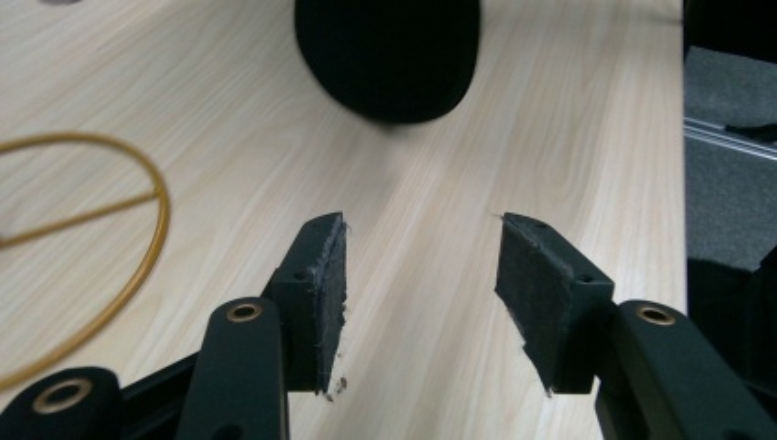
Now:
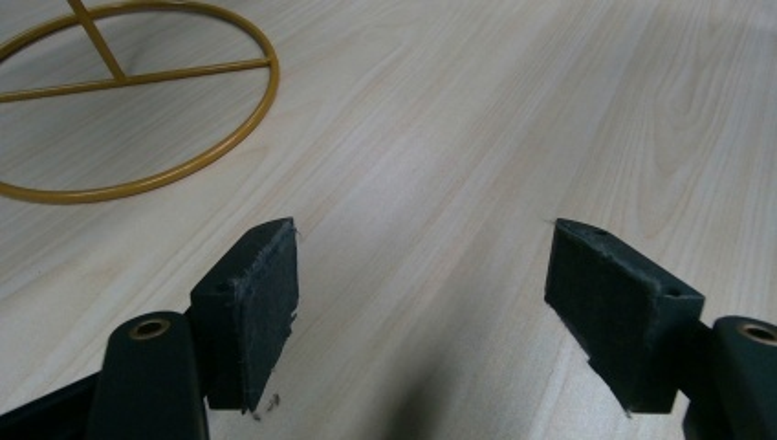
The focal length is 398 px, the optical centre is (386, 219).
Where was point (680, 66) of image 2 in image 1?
[557, 131]
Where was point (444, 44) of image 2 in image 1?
[334, 142]
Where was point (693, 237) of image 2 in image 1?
hidden
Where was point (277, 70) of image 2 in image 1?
[167, 203]
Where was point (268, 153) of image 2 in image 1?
[162, 303]
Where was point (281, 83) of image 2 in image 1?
[172, 215]
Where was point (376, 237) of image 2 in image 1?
hidden
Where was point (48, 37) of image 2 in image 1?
out of view
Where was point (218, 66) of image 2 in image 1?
[105, 208]
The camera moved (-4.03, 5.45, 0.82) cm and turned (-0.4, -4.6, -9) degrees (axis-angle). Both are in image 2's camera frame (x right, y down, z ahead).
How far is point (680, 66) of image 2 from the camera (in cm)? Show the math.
Same point in image 1: (557, 131)
Lens distortion: small
With the camera's turn undone = (557, 131) rotated by (0.4, 4.6, 9) degrees = (609, 156)
Disparity in y = 156 - 66 = 90 px
Pixels from centre = 156 - 219 = -63 px
Depth = (focal length * move down - pixels from centre * move ahead) / disparity = (398 * 5.45 - (-63) * 0.82) / 90 = (2169.1 - (-51.66)) / 90 = 2220.76 / 90 = 24.7 cm
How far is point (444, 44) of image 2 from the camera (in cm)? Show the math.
Same point in image 1: (334, 142)
Lens distortion: small
With the camera's turn undone = (334, 142) rotated by (0.4, 4.6, 9) degrees = (379, 135)
Disparity in y = 135 - 44 = 91 px
Pixels from centre = 135 - 219 = -84 px
Depth = (focal length * move down - pixels from centre * move ahead) / disparity = (398 * 5.45 - (-84) * 0.82) / 91 = (2169.1 - (-68.88)) / 91 = 2237.98 / 91 = 24.6 cm
